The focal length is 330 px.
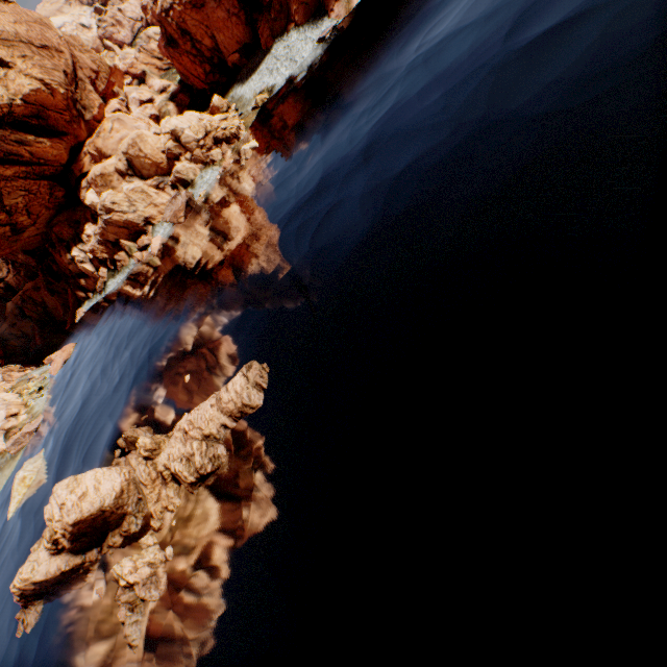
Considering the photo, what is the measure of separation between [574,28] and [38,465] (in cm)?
4084

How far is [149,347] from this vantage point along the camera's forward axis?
23.6m

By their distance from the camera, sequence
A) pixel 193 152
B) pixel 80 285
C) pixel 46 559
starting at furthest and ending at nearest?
pixel 80 285, pixel 193 152, pixel 46 559

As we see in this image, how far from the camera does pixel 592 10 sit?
11.3m

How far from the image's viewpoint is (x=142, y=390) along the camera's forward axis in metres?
20.6

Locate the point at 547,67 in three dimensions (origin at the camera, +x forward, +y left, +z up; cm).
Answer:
(1134, -728, 905)

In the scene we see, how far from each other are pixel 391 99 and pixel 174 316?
62.7 ft

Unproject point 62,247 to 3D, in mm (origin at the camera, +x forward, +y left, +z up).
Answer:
(49562, 40347, 12778)

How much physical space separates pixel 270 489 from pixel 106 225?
45.0m

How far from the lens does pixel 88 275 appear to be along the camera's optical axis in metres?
49.4

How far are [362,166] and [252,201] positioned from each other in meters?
11.3

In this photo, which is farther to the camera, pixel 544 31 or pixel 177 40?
pixel 177 40

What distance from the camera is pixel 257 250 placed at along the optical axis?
19.6 m

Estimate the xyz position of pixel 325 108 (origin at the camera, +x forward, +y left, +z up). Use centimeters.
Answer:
(2430, 57, 1636)

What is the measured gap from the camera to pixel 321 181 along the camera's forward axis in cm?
1856

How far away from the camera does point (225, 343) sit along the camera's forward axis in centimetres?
1656

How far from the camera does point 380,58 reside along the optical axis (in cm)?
2209

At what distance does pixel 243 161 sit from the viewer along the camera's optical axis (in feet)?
105

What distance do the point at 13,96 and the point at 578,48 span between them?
2117 inches

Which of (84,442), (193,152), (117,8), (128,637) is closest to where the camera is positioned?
(128,637)

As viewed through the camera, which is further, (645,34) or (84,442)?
(84,442)

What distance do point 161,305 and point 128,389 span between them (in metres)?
7.56

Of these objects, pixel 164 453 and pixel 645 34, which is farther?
pixel 164 453
